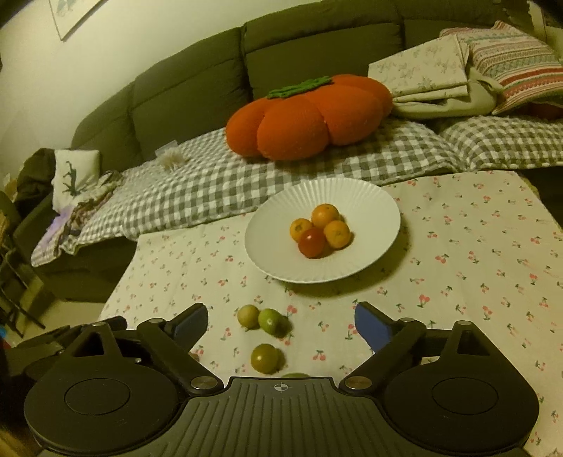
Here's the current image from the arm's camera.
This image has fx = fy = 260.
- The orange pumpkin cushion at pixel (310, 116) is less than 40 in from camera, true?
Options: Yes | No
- Yes
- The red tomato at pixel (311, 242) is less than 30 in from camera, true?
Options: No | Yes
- Yes
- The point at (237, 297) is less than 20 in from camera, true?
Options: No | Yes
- Yes
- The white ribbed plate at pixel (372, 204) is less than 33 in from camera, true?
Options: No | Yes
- Yes
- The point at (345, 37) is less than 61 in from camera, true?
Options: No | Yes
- Yes
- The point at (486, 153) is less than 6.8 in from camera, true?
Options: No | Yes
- No
